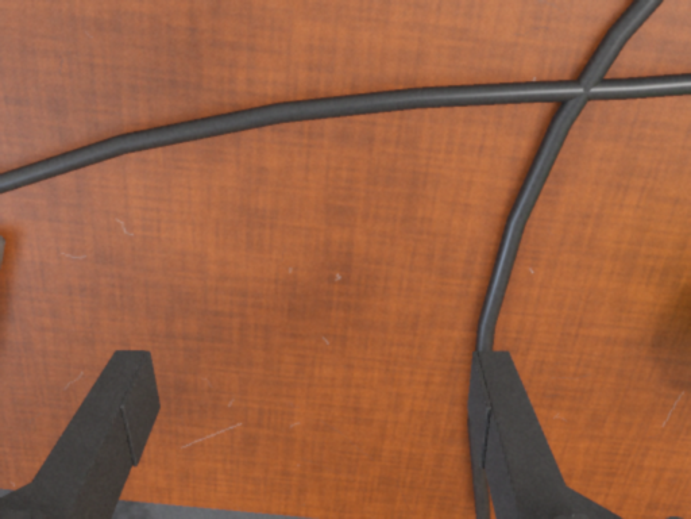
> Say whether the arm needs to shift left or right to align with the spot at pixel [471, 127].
right
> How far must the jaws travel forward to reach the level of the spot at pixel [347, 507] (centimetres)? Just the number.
9.0
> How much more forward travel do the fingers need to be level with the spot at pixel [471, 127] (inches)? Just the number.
3.6
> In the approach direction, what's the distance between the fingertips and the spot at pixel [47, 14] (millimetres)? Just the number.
92
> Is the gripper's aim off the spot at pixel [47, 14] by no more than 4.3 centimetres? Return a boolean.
False
